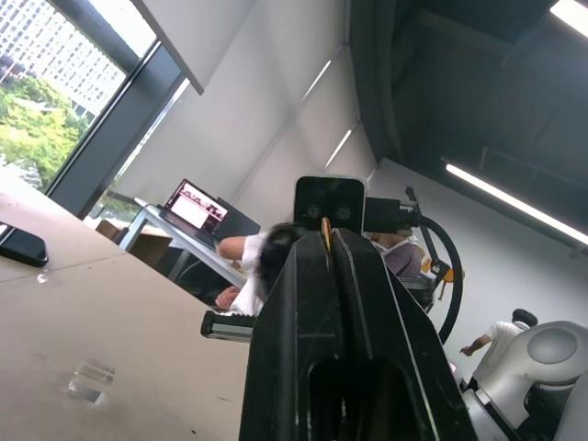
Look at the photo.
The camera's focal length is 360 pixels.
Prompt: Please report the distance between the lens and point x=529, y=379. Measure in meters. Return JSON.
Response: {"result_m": 0.309}

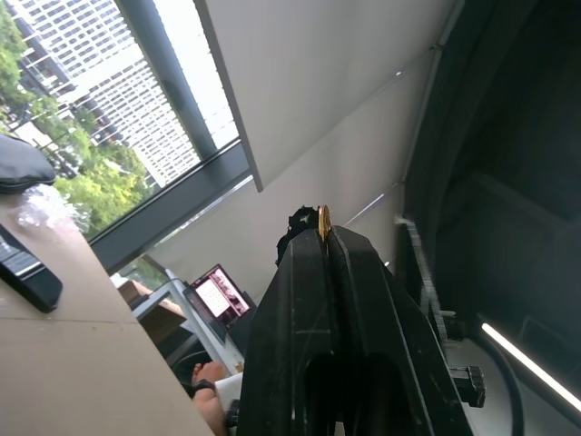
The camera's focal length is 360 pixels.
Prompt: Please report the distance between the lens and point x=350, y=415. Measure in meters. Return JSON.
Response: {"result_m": 0.063}

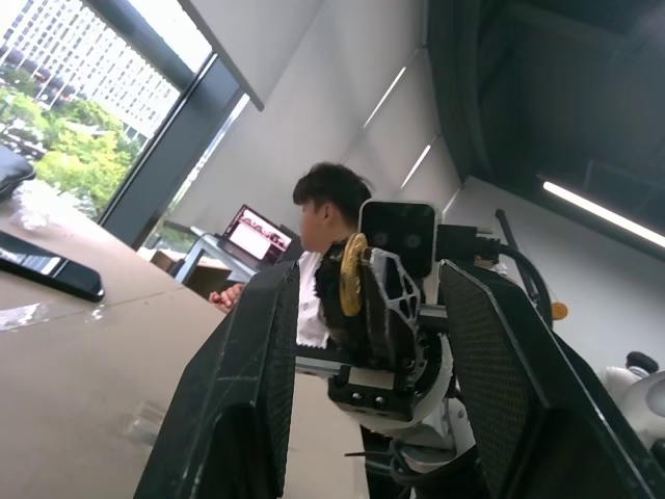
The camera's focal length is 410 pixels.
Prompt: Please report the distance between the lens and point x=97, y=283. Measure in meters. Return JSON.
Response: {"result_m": 0.469}

